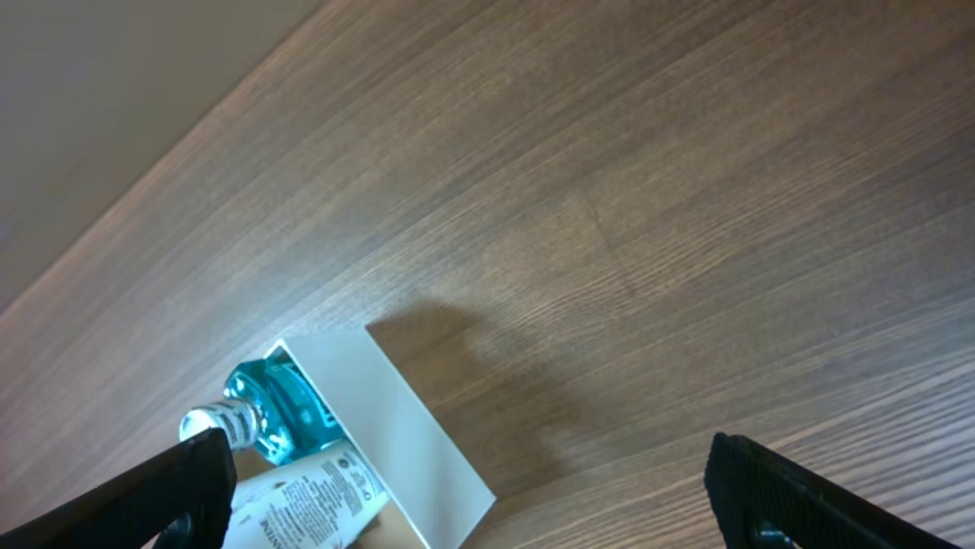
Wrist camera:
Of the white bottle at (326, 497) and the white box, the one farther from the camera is the white box.
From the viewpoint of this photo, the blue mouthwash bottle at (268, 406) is 31.6 cm away.
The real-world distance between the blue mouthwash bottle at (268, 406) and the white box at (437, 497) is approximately 14.0 cm.
